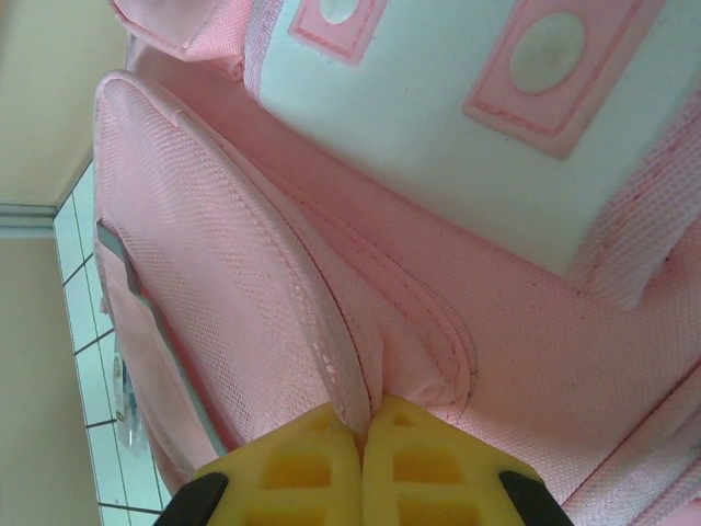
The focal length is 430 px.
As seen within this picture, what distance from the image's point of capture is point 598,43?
0.073 metres

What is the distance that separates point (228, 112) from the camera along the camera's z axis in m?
0.139

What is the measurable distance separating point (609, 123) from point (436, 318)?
52mm

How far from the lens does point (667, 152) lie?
0.233ft

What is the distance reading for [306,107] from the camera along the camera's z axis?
0.373ft

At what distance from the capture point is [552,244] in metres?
0.085

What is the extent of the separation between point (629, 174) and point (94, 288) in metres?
0.582

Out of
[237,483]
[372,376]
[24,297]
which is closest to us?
[237,483]

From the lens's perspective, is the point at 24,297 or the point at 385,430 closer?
the point at 385,430

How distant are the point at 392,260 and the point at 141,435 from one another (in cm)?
45.7

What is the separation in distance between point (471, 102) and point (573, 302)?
0.046m

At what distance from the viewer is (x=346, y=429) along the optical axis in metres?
0.077

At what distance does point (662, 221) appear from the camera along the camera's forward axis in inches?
2.88

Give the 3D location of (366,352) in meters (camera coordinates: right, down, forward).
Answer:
(0.003, 0.017, 0.085)

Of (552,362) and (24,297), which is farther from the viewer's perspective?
(24,297)

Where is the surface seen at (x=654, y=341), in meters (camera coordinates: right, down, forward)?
(0.057, 0.014, 0.080)

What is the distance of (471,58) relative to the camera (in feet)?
0.283
